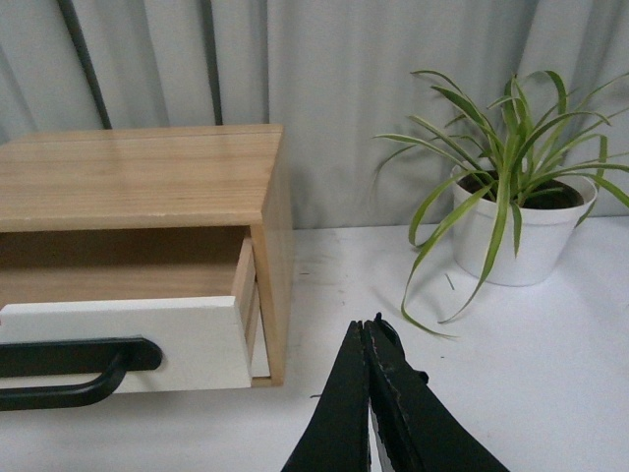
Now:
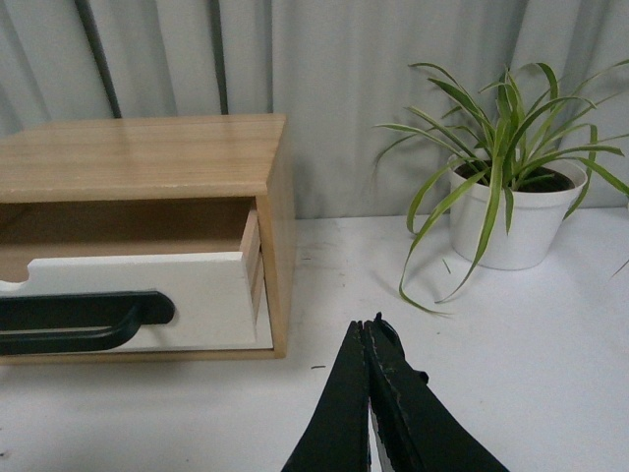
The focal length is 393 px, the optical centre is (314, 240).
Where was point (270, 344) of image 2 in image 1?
[267, 372]
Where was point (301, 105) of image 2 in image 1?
[298, 114]
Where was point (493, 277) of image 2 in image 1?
[498, 294]
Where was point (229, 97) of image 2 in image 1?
[223, 105]
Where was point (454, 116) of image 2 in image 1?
[458, 125]
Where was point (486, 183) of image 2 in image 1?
[493, 198]
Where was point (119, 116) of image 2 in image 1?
[108, 125]
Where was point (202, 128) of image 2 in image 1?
[195, 141]
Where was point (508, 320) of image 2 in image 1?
[515, 341]
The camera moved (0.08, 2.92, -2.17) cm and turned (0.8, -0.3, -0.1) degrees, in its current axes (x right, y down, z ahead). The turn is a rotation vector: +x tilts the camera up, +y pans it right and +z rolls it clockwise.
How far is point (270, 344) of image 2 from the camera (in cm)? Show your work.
Same point in image 1: (267, 372)
Lens distortion: small
With the camera's turn undone = (267, 372) rotated by (-0.8, 0.3, 0.1) degrees = (269, 378)
Shift in y = 378 - 344 = 34 px
Pixels from centre = 378 - 240 = 138 px
Depth = (focal length * move down - pixels from centre * move ahead) / shift = (393 * 2.92 - 138 * (-2.17)) / 34 = (1147.56 - (-299.46)) / 34 = 1447.02 / 34 = 42.6 cm
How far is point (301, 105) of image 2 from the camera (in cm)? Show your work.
Same point in image 1: (298, 114)
Lens distortion: small
With the camera's turn undone = (298, 114) rotated by (-0.8, 0.3, 0.1) degrees = (300, 120)
Shift in y = 120 - 105 = 15 px
Pixels from centre = 120 - 240 = -120 px
Depth = (focal length * move down - pixels from centre * move ahead) / shift = (393 * 2.92 - (-120) * (-2.17)) / 15 = (1147.56 - 260.4) / 15 = 887.16 / 15 = 59.1 cm
